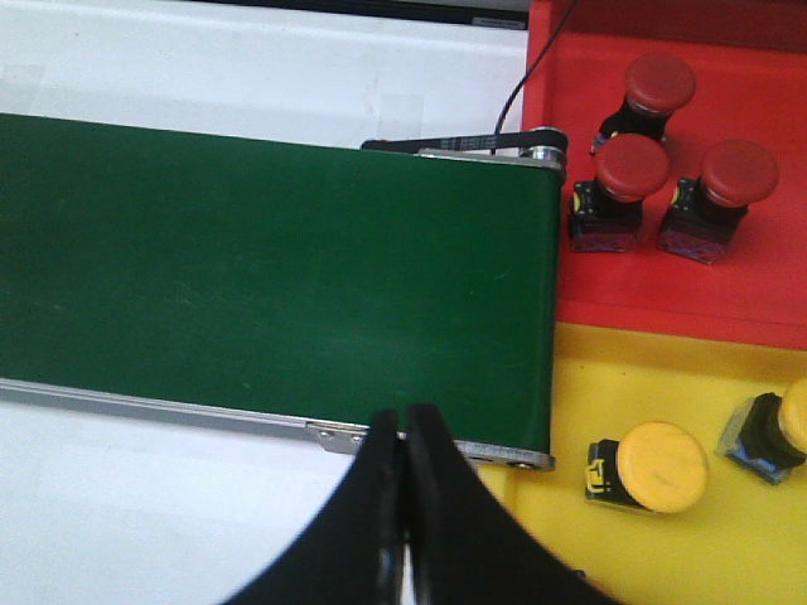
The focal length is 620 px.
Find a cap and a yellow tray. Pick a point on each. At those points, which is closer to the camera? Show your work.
Cap: at (662, 466), depth: about 26.4 cm
Yellow tray: at (733, 551), depth: about 31.8 cm
Comparison: 26.4 < 31.8
Closer to the camera: cap
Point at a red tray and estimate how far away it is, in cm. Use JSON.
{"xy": [747, 296], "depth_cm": 37.1}
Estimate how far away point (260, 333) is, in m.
0.299
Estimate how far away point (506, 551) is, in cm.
6.9
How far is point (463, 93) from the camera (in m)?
0.440
